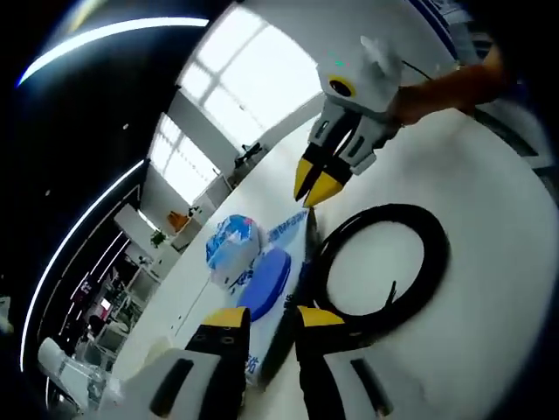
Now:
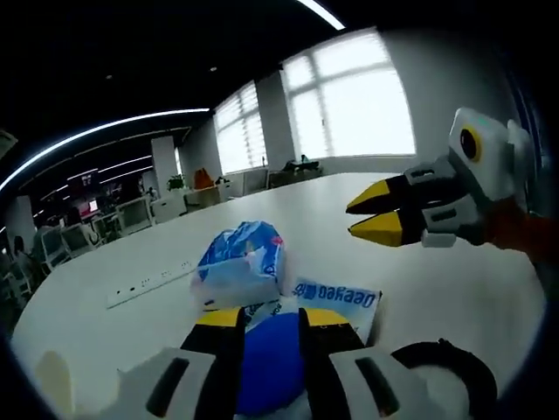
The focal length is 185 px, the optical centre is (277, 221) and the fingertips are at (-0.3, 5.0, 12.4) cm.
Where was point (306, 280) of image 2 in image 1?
[272, 230]
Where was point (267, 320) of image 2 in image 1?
[260, 263]
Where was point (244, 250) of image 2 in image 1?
[226, 236]
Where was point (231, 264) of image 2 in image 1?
[223, 247]
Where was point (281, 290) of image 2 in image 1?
[260, 244]
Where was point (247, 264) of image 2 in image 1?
[231, 241]
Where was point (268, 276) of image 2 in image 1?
[247, 240]
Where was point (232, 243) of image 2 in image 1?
[217, 238]
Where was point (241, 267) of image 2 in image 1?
[228, 245]
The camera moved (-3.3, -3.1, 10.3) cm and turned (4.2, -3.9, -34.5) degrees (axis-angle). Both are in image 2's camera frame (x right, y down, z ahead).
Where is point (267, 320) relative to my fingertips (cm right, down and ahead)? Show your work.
Match in image 1: (260, 263)
Lens distortion: too large to triangulate
Depth ~ 14.5 cm
Right of the camera ~ -0.8 cm
Down from the camera ~ 8.6 cm
From the fingertips = (right, down, depth) - fingertips = (-0.8, 8.6, 14.5) - (-0.3, 5.0, 12.4) = (-0.5, 3.6, 2.1) cm
If I closed now, would that point be between the fingertips? no
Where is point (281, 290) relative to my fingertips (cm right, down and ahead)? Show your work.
Match in image 1: (260, 244)
Lens distortion: small
With the camera's turn undone = (260, 244) rotated by (-4.2, 3.9, 34.5) degrees = (258, 247)
Shift in y = 247 - 290 = -43 px
Pixels from centre = 247 - 221 = 26 px
Depth = (focal length * move down - pixels from centre * move ahead) / shift = (185 * (-3.1) - 26 * 10.3) / (-43) = (-573.5 - 267.8) / (-43) = -841.3 / (-43) = 19.6 cm
Right of the camera ~ 0.5 cm
Down from the camera ~ 7.6 cm
From the fingertips = (right, down, depth) - fingertips = (0.5, 7.6, 19.6) - (-0.3, 5.0, 12.4) = (0.8, 2.6, 7.2) cm
If I closed now, would that point be between the fingertips? no
